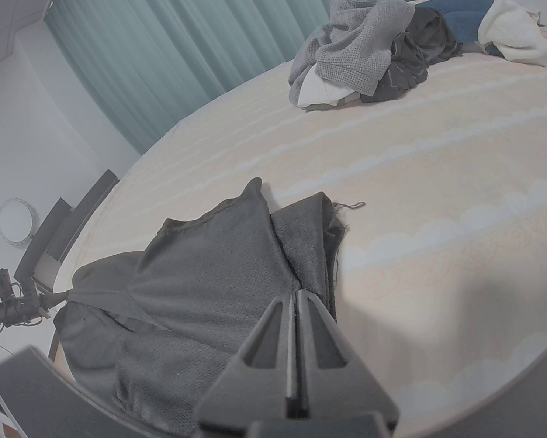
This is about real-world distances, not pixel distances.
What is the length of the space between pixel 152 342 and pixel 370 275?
0.166 metres

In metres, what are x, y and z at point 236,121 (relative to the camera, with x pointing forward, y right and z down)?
(0.410, -0.089, -0.225)

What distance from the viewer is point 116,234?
0.373 metres

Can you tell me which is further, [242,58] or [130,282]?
[242,58]

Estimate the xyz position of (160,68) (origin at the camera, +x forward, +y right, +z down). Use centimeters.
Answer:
(123.8, -104.0, -128.0)

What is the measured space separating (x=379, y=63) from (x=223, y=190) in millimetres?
242

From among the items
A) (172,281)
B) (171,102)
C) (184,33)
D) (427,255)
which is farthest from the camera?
(171,102)

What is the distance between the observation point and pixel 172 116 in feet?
5.413

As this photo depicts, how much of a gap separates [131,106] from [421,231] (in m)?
2.539

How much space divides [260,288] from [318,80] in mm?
260

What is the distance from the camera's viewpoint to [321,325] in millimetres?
67

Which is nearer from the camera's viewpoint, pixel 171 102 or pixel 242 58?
pixel 242 58

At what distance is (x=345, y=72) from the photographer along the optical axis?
0.169 m

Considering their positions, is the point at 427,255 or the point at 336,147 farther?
the point at 336,147

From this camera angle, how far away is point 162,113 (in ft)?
5.395

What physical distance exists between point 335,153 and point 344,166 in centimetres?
2.3

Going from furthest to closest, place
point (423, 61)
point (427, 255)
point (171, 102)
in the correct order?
1. point (171, 102)
2. point (423, 61)
3. point (427, 255)

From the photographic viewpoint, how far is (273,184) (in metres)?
0.188

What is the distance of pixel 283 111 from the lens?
1.006 feet

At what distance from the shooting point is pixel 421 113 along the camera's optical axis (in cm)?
13.9

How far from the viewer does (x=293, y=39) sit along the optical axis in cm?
96.5

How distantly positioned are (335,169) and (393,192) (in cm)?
5.5

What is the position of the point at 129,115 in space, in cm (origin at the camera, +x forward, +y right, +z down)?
(170.3, -168.6, -111.8)
